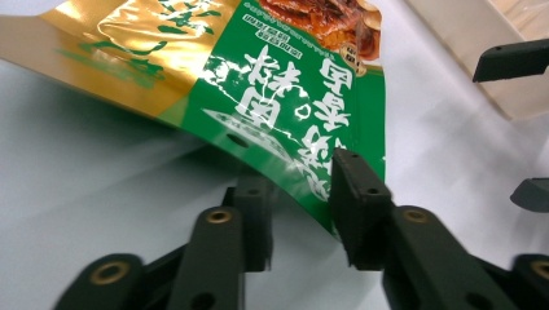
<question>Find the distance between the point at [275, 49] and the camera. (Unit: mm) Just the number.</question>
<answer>149</answer>
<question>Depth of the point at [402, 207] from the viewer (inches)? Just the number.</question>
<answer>2.9</answer>
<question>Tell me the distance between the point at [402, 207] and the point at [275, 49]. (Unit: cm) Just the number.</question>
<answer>10.8</answer>
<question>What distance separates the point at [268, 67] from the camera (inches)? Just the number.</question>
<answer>5.6</answer>
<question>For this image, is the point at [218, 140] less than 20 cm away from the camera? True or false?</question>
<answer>true</answer>
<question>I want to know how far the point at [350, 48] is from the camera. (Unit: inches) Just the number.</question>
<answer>7.3</answer>
